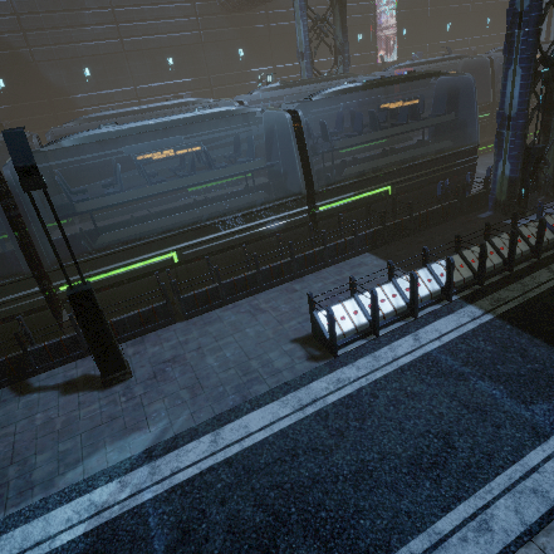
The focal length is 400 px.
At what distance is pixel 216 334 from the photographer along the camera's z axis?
1076cm

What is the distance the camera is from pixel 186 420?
8.27 m

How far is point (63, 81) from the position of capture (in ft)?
97.0

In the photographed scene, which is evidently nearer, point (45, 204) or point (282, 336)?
point (282, 336)

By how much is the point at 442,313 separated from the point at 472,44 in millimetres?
46595

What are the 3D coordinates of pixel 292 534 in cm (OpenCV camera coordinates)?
(24, 378, 594)

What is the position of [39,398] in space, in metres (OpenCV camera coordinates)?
(-5.46, 2.81, 9.60)

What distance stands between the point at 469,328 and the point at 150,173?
33.8 ft

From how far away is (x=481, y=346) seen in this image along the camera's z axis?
8.75 metres

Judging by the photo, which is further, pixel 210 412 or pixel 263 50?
pixel 263 50

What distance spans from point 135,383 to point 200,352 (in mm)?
1638

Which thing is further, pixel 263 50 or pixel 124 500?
pixel 263 50

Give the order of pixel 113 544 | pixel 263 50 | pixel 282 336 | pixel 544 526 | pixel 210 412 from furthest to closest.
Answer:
1. pixel 263 50
2. pixel 282 336
3. pixel 210 412
4. pixel 113 544
5. pixel 544 526

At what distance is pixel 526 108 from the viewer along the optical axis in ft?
41.6

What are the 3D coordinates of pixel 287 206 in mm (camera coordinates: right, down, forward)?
(365, -2359, 13417)

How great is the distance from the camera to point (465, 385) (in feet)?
25.8

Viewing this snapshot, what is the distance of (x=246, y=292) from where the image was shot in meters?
12.2

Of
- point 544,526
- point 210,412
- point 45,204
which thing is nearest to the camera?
point 544,526

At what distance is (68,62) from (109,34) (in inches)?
140

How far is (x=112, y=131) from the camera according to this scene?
11.4 m

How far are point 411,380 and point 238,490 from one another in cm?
399

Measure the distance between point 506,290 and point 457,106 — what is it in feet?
31.7

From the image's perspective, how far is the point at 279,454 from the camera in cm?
718
